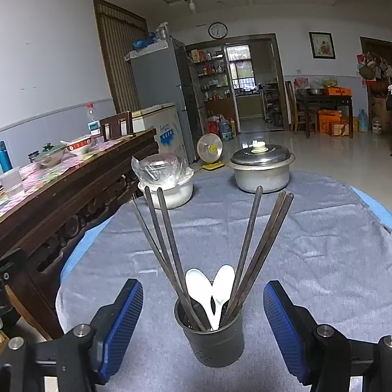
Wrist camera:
[request] the depth at the dark grey utensil holder at pixel (214,339)?
[reply] 8.9 in
[request] Depth of the spot at (112,273) minus depth of the spot at (189,379)?
[reply] 9.7 in
[request] In this picture, how far from the camera is the grey tablecloth at pixel (314,249)?
[reply] 17.3 in
[request] Does the spot at (153,228) lie farther from the camera than the spot at (30,252)? (Y/N)
[reply] Y
[request] From the camera, how far is the spot at (71,174)?
[reply] 24.8 in
[request] need distance the dark grey utensil holder at pixel (214,339) to the grey tablecloth at pixel (314,249)
[reply] 12.2 in
